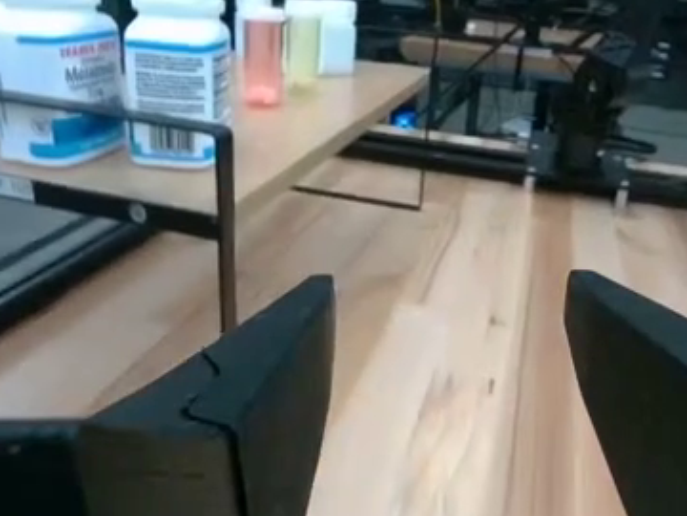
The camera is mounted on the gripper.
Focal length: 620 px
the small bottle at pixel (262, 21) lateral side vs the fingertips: Left.
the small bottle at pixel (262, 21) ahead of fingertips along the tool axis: 30.0 cm.
